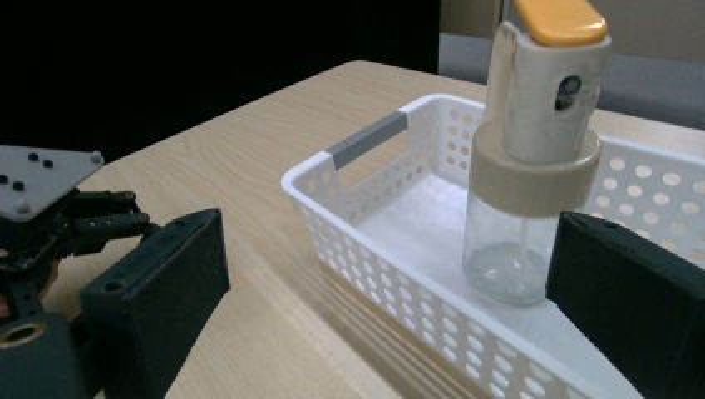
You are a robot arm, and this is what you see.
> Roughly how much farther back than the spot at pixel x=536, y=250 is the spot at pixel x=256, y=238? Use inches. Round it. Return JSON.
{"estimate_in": 5}
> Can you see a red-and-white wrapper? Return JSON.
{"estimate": false}
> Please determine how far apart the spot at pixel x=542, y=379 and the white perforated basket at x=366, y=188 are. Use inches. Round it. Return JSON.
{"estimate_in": 7}
